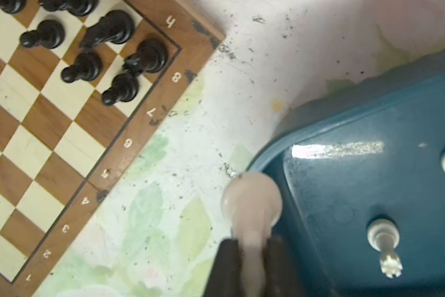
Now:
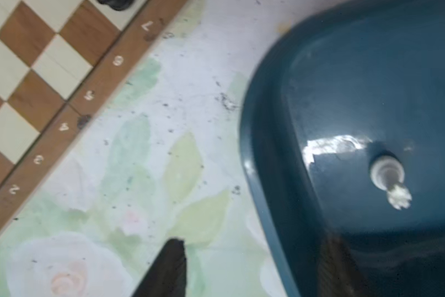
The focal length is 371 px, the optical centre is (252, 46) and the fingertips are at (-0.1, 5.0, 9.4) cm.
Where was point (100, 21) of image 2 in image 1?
[110, 109]
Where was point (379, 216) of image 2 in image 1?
[378, 273]
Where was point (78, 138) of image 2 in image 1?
[99, 206]
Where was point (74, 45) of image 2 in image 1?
[89, 131]
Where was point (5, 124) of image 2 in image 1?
[35, 199]
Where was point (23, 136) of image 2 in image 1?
[51, 209]
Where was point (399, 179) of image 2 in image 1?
[393, 244]
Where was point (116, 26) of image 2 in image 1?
[124, 114]
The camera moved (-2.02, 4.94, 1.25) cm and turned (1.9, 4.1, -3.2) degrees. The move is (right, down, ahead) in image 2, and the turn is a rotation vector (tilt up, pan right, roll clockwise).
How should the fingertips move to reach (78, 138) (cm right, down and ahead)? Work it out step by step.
Same point in image 1: (99, 206)
Lens distortion: small, but non-square pixels can throw off triangulation
Depth by eye: about 21.7 cm
Right of the camera: about -10.2 cm
Down from the camera: about 5.0 cm
From the fingertips = (right, down, depth) - fingertips = (-10.2, 5.0, 21.7) - (-0.1, 5.0, 9.4) = (-10.1, 0.0, 12.3) cm
Would the fingertips close on that exact spot? no
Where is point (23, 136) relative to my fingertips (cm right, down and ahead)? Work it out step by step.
Same point in image 1: (51, 209)
Lens distortion: small, but non-square pixels can throw off triangulation
Depth by eye: about 21.3 cm
Right of the camera: about -13.1 cm
Down from the camera: about 4.8 cm
From the fingertips = (right, down, depth) - fingertips = (-13.1, 4.8, 21.3) - (-0.1, 5.0, 9.4) = (-13.0, -0.2, 11.9) cm
Would the fingertips close on that exact spot? no
